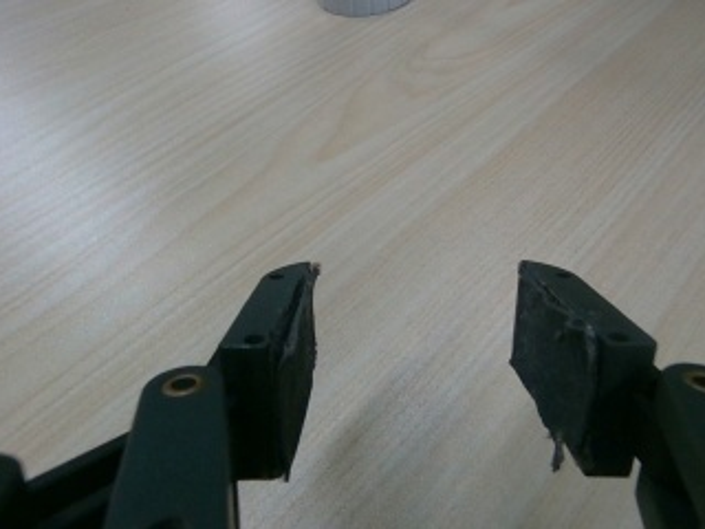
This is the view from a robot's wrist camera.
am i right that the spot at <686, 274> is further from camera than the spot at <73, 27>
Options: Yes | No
No
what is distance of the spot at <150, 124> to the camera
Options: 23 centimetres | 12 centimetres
23 centimetres
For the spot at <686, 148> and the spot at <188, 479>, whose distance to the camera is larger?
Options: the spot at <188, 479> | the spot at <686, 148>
the spot at <686, 148>
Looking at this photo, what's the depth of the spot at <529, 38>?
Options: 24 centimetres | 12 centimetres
24 centimetres
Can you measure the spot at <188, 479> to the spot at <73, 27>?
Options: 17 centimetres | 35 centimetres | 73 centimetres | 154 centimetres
35 centimetres
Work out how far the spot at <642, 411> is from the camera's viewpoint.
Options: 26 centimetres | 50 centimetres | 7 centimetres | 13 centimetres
7 centimetres
